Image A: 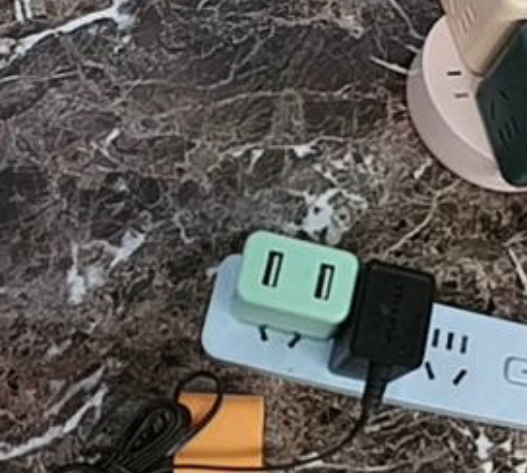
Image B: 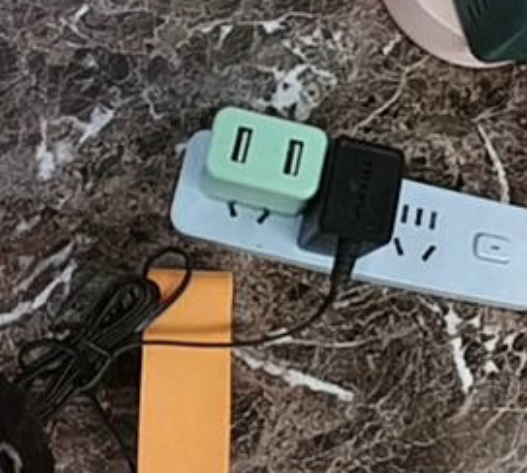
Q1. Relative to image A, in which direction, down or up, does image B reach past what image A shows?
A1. down

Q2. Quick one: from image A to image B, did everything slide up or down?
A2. up

